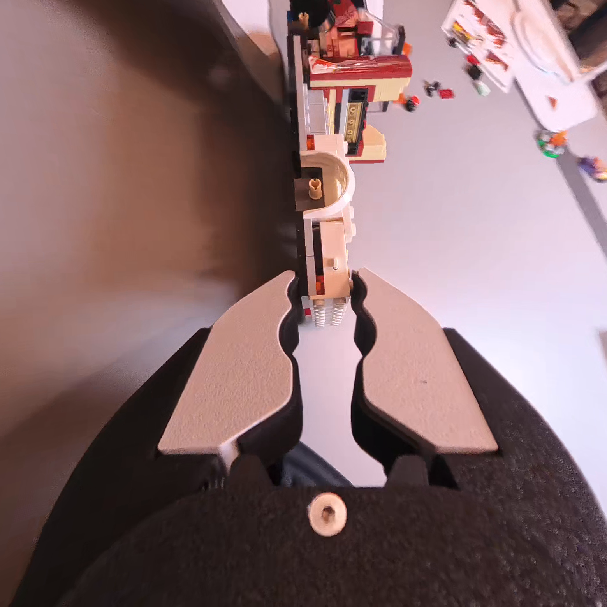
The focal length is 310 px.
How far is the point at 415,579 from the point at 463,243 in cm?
25.4

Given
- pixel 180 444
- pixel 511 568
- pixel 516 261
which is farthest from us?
pixel 516 261

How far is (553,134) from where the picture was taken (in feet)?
1.088

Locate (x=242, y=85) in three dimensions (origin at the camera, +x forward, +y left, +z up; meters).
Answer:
(0.202, 0.038, 0.142)

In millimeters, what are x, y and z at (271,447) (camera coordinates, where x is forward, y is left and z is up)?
(73, 7, -32)

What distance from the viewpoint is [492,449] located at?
0.061 m

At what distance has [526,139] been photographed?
1.047ft

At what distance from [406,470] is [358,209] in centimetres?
18.7

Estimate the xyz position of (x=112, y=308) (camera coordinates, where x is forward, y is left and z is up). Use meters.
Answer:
(0.153, 0.087, -0.002)

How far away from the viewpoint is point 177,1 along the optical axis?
198 mm

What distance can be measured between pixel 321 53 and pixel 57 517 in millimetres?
196

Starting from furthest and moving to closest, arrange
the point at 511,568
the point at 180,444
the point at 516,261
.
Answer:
1. the point at 516,261
2. the point at 180,444
3. the point at 511,568

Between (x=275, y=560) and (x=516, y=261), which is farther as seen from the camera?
(x=516, y=261)

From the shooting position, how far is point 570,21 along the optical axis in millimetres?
2115

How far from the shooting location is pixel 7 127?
15.3cm

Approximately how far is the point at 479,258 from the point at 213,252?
8.37 inches

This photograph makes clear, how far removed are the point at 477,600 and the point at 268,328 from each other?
7.1cm

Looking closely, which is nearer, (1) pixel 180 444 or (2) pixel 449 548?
(2) pixel 449 548

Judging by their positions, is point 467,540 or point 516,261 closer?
point 467,540

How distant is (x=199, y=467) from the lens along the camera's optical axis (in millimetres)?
63

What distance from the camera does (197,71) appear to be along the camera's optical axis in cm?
19.3

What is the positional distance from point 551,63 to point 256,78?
0.422 metres

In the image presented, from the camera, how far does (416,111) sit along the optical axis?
260 mm
